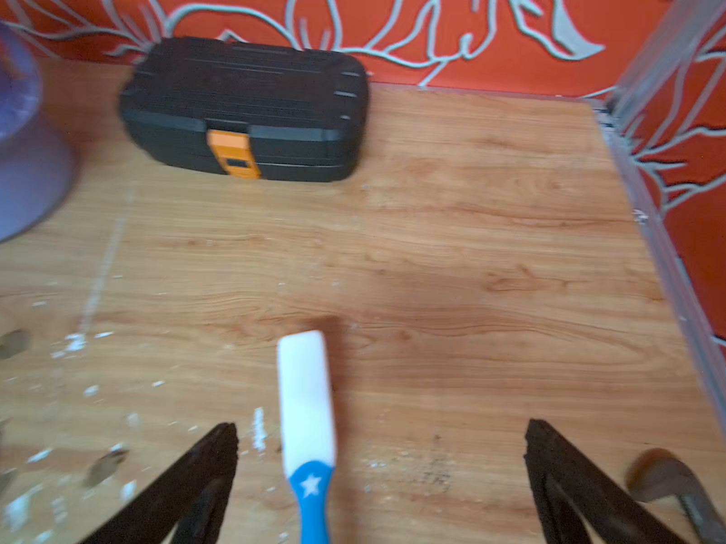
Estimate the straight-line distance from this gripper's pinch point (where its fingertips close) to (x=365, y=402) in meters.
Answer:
0.163

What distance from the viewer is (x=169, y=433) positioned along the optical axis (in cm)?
24.4

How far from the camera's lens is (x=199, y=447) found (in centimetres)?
8.6

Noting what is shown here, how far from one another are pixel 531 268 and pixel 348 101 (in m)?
0.251

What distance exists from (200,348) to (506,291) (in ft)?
0.930

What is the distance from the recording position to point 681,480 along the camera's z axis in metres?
0.217

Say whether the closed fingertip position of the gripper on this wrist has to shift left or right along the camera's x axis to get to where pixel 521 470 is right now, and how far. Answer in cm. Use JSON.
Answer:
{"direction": "right", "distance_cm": 11.4}

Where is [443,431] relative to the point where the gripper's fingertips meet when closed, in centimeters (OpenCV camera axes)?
(5.7, 6.9, 14.5)

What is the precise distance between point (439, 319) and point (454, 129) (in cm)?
25.2

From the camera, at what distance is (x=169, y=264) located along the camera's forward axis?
308 mm

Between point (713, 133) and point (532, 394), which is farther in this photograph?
point (713, 133)

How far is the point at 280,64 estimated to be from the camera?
34.1 centimetres

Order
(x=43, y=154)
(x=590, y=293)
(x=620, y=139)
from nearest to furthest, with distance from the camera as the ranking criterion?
(x=590, y=293), (x=43, y=154), (x=620, y=139)

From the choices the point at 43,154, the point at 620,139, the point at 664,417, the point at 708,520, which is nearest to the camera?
the point at 708,520

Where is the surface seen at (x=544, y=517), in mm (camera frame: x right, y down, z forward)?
(51, 64, 84)

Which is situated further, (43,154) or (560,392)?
(43,154)

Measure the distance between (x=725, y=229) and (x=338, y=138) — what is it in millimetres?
404

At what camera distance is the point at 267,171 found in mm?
338

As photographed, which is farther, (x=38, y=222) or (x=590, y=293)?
(x=38, y=222)

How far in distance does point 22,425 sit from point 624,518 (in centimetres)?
36.7

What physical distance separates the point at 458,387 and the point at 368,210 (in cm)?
19.1

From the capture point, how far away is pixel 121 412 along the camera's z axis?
0.251 m

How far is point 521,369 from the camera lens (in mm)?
260

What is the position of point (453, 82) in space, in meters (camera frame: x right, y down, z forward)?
(0.141, -0.275, 0.460)

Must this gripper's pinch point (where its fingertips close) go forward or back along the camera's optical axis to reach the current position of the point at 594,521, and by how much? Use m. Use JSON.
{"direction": "back", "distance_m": 0.028}

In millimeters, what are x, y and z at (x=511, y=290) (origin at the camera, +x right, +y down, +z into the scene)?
(147, 17, 293)

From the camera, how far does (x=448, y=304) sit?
0.287 m
